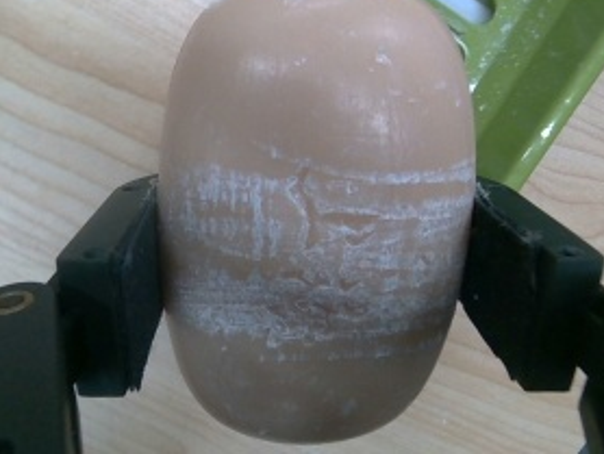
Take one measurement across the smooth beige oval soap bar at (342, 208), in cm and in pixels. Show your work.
Real size ≈ 5.0 cm
Edges: (159, 208), (470, 208)
Size in the image = 470 − 159 = 311 px
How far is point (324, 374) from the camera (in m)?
0.075
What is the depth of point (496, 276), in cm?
7.8
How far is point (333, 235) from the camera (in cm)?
6.8
